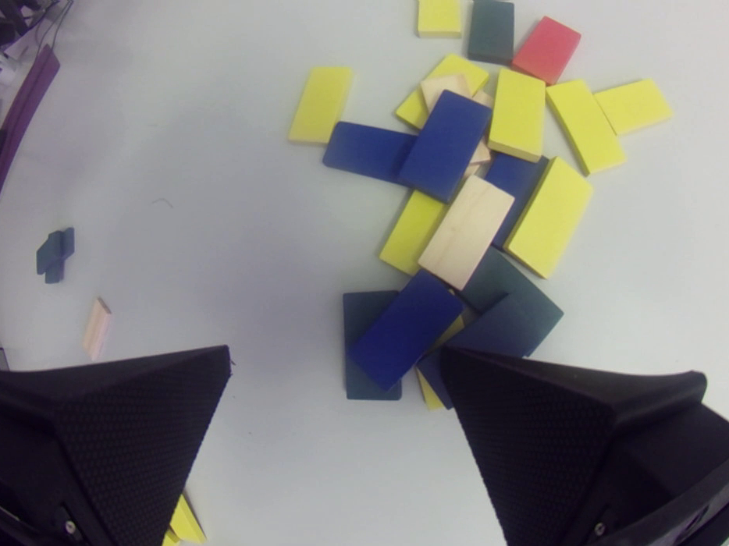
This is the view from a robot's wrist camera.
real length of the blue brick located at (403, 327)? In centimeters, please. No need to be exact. Roughly 4 centimeters at its longest.
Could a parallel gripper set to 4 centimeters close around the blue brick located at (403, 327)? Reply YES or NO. YES
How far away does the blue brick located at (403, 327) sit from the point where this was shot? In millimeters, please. The blue brick located at (403, 327) sits about 124 millimeters away.
